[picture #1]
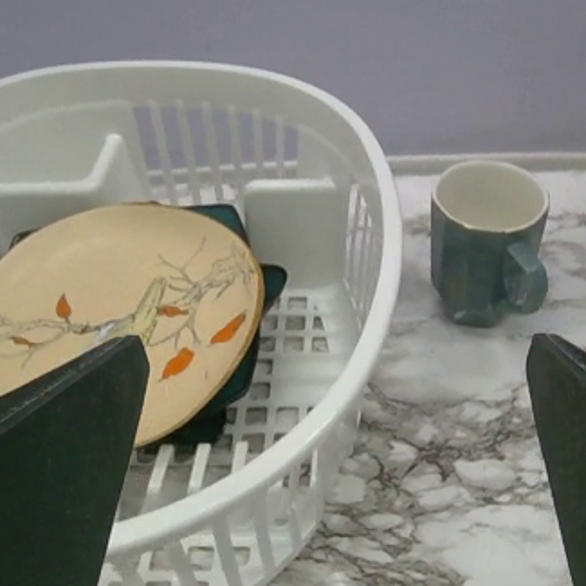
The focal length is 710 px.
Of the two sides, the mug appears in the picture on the right.
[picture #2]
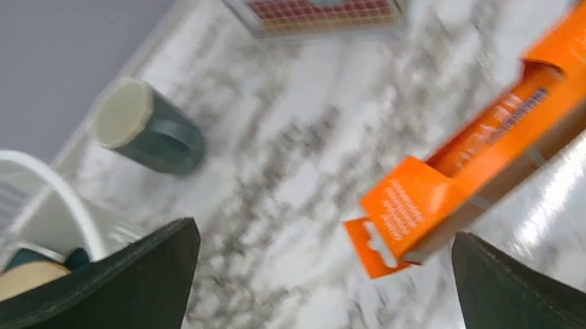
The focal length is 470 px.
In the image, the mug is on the left.
